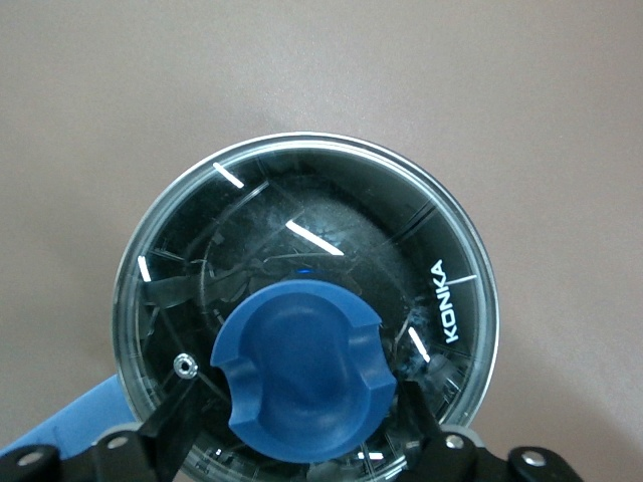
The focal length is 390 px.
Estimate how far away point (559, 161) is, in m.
0.254
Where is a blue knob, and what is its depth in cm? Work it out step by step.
Location: (297, 351)
Endpoints: (279, 284), (329, 458)
Span in pixels = √((329 - 279)² + (458 - 284)²) = 181 px
True span ≈ 6.2 cm
Depth = focal length × true span / span in pixels = 390 × 6.2 / 181 = 13.4 cm
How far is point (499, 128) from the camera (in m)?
0.252
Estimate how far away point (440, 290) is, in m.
0.178
